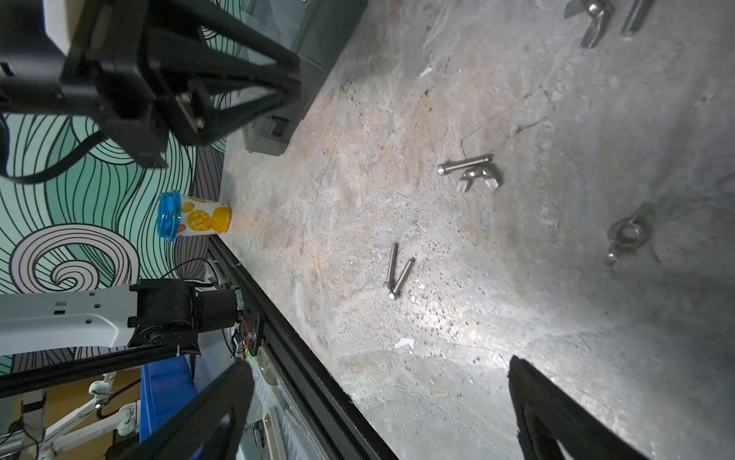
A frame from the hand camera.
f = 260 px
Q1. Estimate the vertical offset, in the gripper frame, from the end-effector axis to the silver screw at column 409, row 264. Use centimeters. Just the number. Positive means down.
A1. 2.8

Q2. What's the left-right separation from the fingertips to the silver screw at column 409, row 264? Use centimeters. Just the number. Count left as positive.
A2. -2.8

